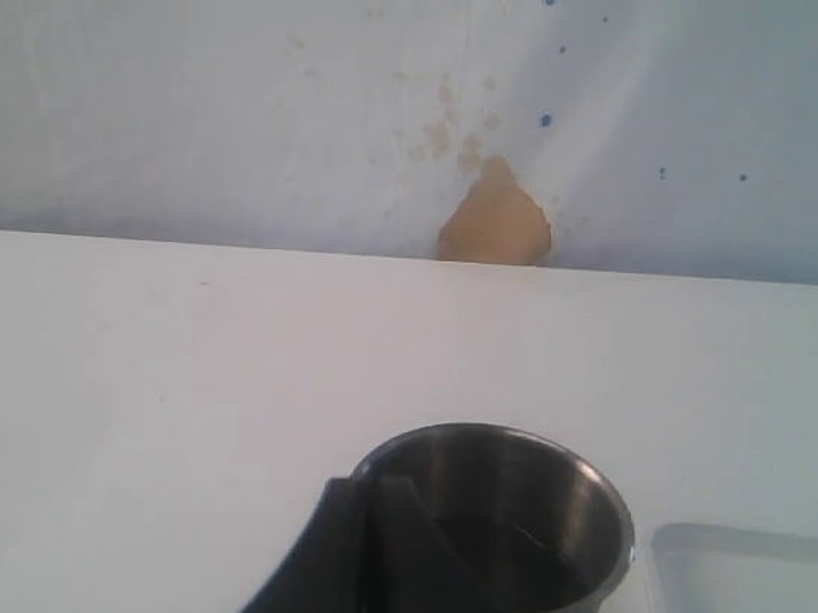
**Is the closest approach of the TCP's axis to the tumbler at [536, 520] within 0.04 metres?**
No.

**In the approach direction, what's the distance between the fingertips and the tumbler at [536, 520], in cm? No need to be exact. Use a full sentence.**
The tumbler at [536, 520] lies ahead of the gripper tips, along the gripper axis, by 12 centimetres.

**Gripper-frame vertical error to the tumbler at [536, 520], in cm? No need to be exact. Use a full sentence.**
The gripper's vertical error to the tumbler at [536, 520], expressed in its own frame, is 9 centimetres down.

